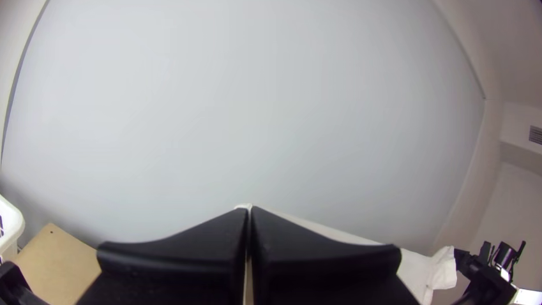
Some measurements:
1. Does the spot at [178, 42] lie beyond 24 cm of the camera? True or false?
True.
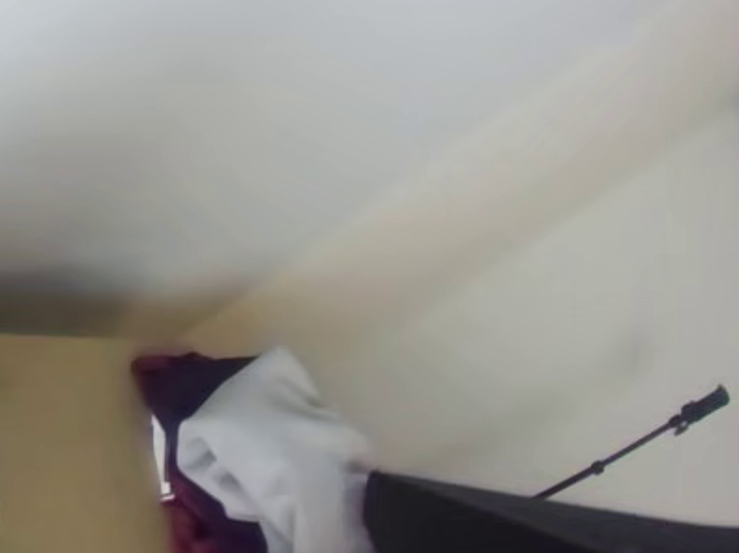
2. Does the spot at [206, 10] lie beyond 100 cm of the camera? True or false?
False.
